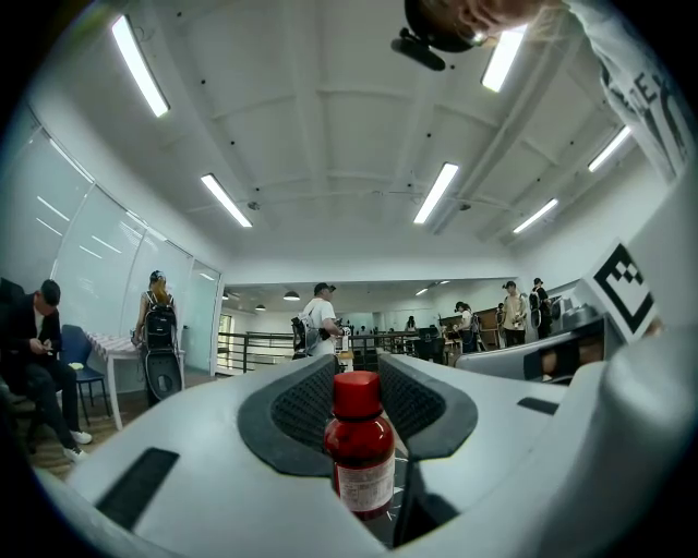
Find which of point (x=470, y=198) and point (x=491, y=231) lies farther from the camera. point (x=491, y=231)
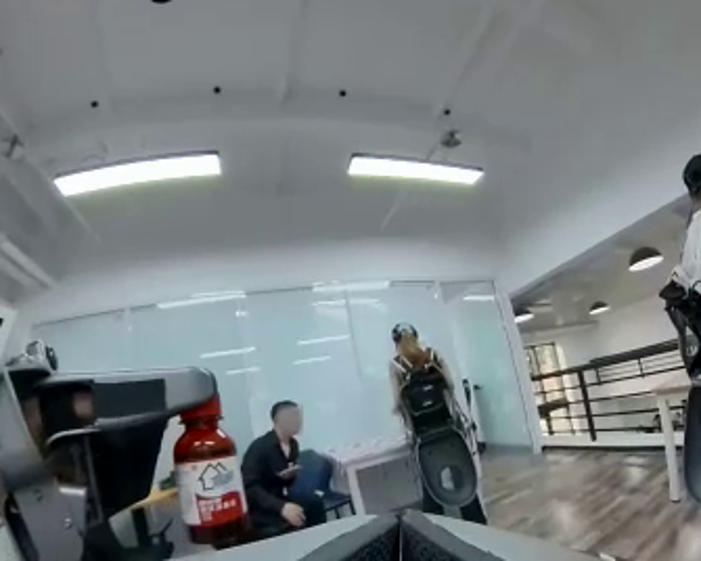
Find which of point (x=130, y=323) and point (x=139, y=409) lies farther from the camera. point (x=130, y=323)
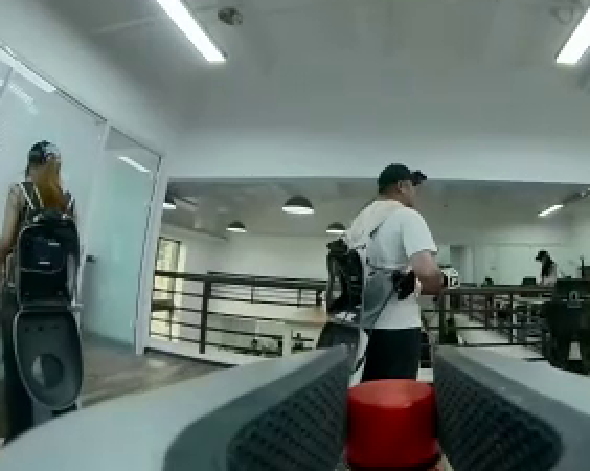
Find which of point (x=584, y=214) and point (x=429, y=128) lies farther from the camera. point (x=584, y=214)
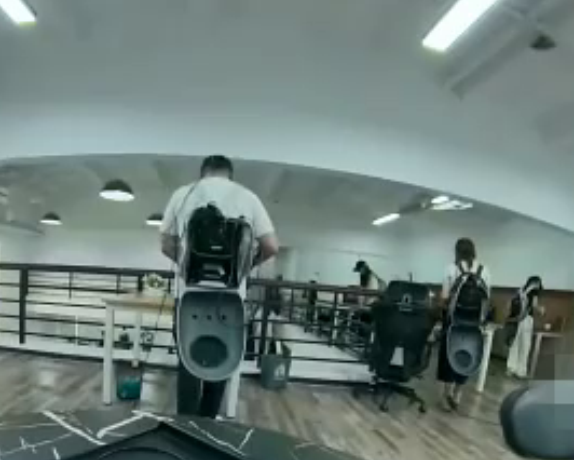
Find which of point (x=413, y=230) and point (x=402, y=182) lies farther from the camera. point (x=413, y=230)
